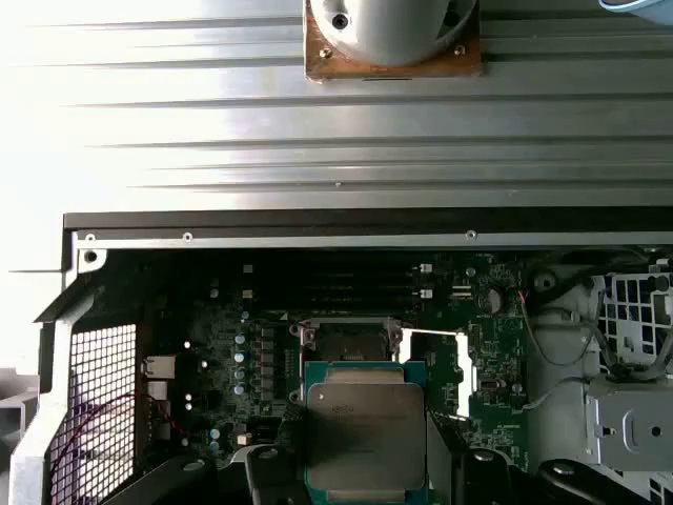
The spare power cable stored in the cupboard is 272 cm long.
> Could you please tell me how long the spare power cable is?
272 cm
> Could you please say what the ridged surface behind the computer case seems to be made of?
It seems to be made of bare, silvery metal, such as aluminium.
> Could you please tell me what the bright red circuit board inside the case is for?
The circuit board is green, not red.
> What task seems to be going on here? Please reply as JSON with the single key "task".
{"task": "installing a processor on a computer motherboard"}
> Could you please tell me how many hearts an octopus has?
Three hearts
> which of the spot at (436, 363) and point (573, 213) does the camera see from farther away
The spot at (436, 363)
